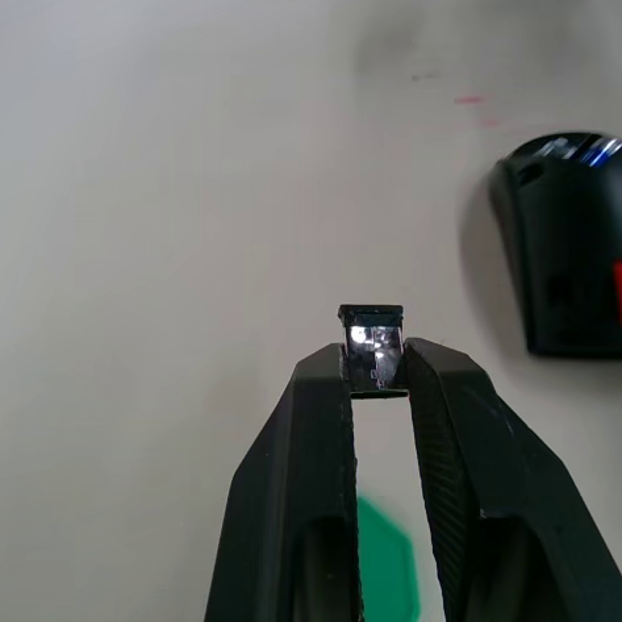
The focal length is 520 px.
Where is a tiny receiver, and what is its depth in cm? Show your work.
Location: (374, 347)
Edges: (370, 306), (373, 395)
Size in pixels = sqrt((373 - 370)**2 + (395 - 306)**2) = 89 px
Real size ~ 1.8 cm
Distance = focal length * real size / size in pixels = 520 * 1.8 / 89 = 10.5 cm
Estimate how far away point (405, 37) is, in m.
0.285
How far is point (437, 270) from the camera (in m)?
0.199
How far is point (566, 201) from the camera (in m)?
0.179
